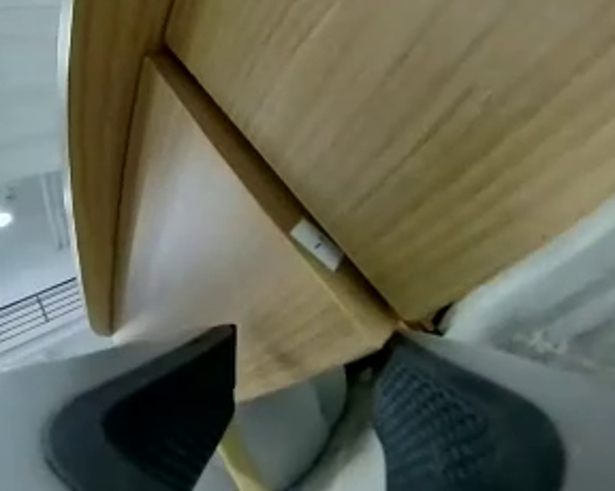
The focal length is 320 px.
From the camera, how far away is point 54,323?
19.836ft

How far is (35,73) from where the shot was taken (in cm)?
185.4

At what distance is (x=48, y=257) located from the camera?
639.2 cm

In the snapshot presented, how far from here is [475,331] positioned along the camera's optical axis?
74.7 cm

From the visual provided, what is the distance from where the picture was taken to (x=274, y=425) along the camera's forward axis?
63.9 centimetres

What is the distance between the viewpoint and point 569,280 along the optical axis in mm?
563

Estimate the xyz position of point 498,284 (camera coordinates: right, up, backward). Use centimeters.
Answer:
(53.1, -12.8, -85.2)

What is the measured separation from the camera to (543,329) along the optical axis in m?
0.526

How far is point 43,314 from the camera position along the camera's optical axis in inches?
234.93

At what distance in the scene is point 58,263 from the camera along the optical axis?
21.312 ft
